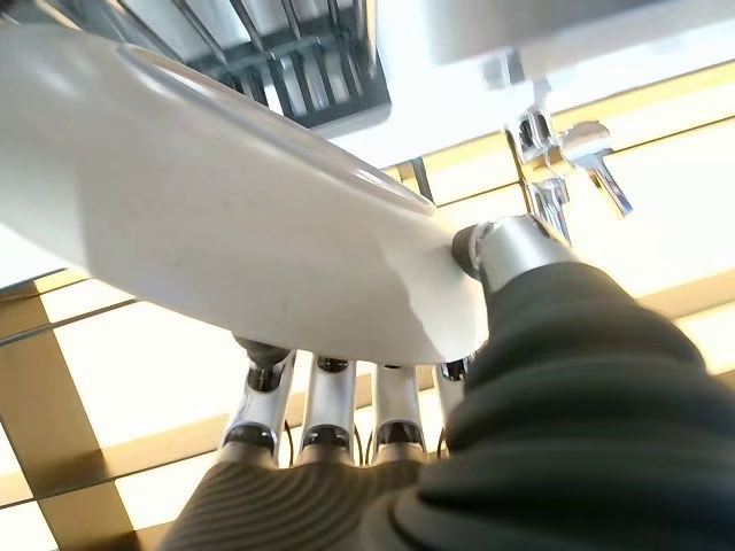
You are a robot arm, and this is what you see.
In this picture, how far from the camera is the white plate seen at (x=230, y=218)?
around 7.3 cm
How far is the white plate seen at (x=230, y=218) located from the surface at (x=131, y=463)?
around 68.0 cm
Compute the depth of the surface at (x=28, y=164) in camera coordinates.
around 6.6 cm
Which sits further from the lens, the surface at (x=18, y=165) or the surface at (x=621, y=162)?
the surface at (x=621, y=162)
What's the spatial distance between the surface at (x=628, y=497) and the surface at (x=28, y=164)?
around 10.5 cm
Depth check: is the surface at (x=131, y=463) in front of the surface at (x=628, y=497) from the camera's point of view?
no
Between the surface at (x=80, y=388) and the surface at (x=163, y=144), which is further from where the shot was taken?
the surface at (x=80, y=388)
